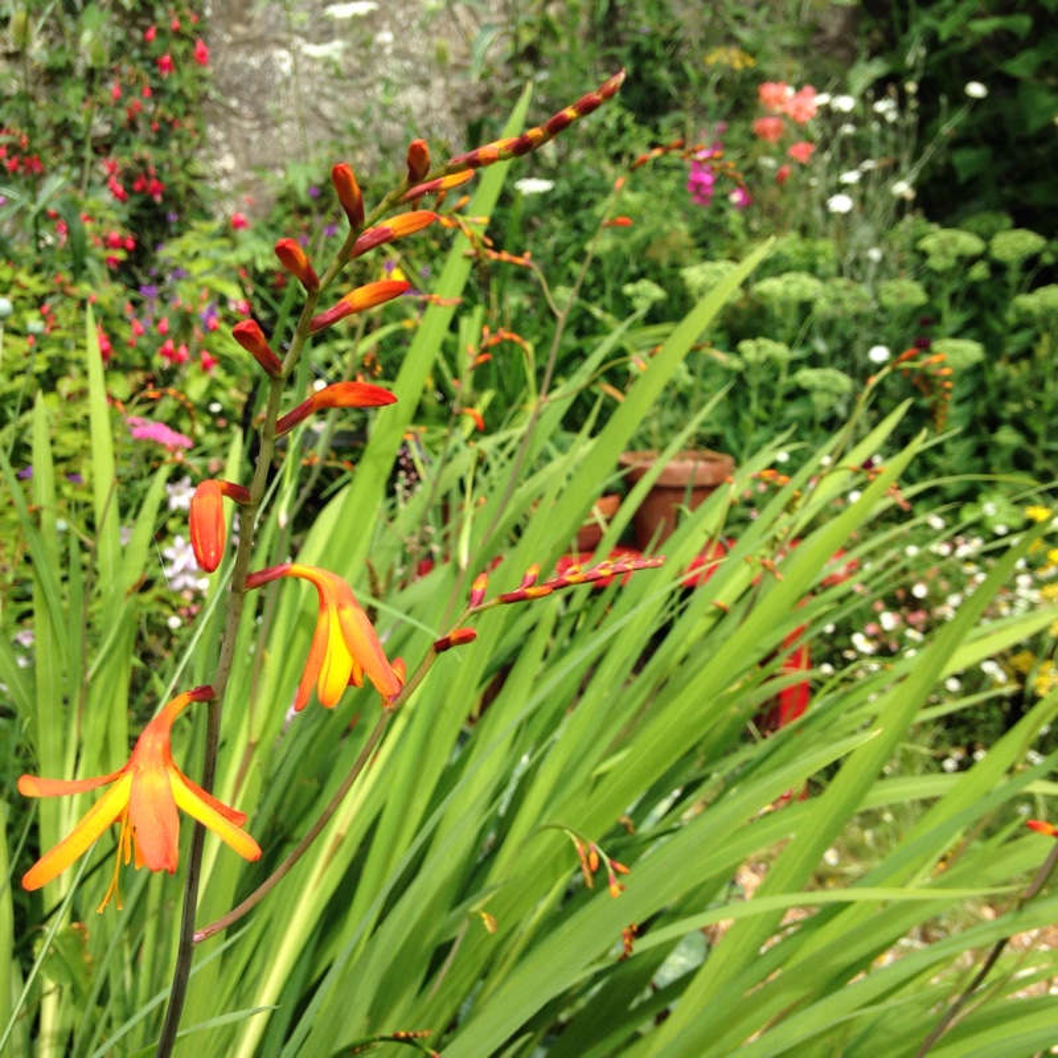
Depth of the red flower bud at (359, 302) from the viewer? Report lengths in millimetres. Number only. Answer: 412
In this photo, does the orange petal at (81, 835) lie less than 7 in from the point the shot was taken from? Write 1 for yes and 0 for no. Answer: 0
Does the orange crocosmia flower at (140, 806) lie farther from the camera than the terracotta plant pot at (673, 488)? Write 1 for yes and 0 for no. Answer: 0
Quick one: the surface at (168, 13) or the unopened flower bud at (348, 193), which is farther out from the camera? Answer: surface at (168, 13)
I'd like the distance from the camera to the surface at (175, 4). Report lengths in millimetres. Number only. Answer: 2965
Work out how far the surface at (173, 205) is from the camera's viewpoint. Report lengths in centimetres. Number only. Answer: 301.7
